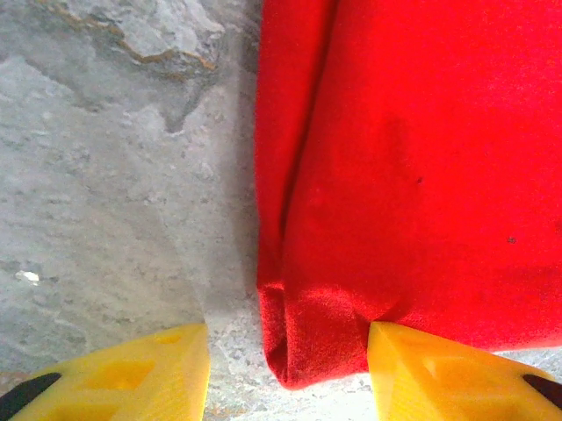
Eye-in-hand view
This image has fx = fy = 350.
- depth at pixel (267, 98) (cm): 7.5
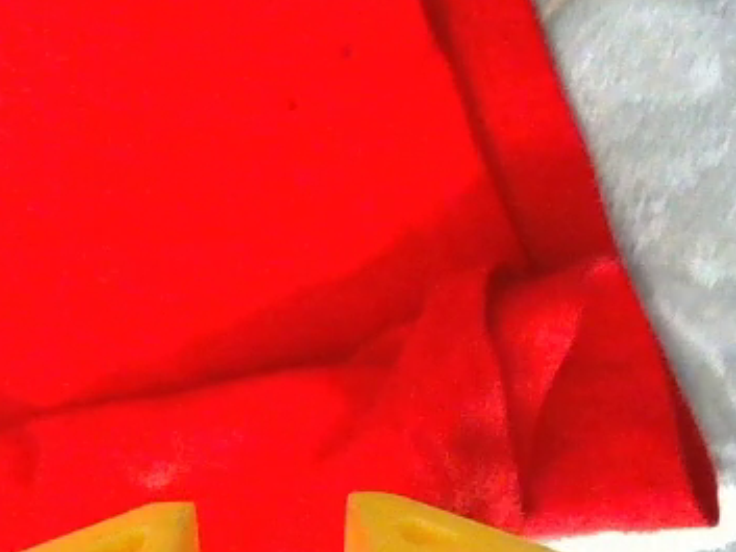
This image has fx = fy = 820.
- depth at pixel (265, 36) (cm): 18.1
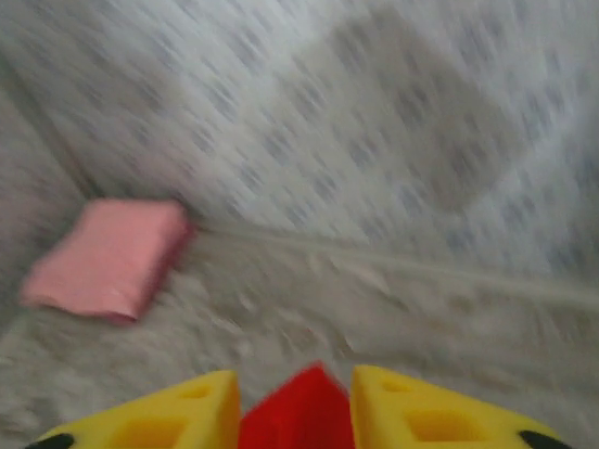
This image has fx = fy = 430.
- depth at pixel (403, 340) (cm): 50.2
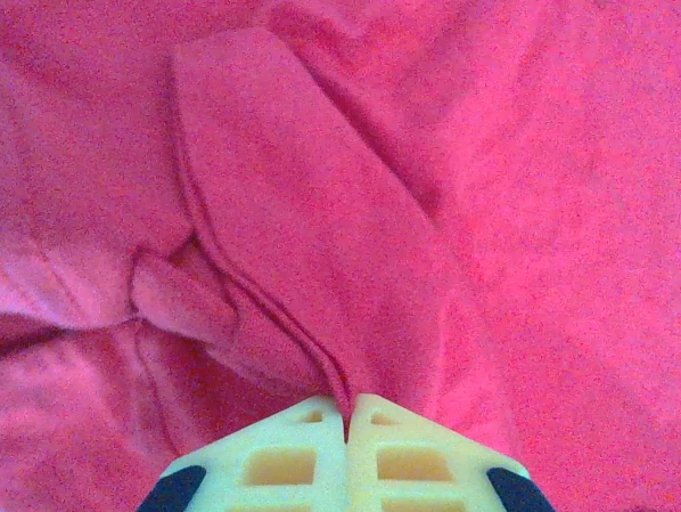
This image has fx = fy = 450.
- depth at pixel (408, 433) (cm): 7.3
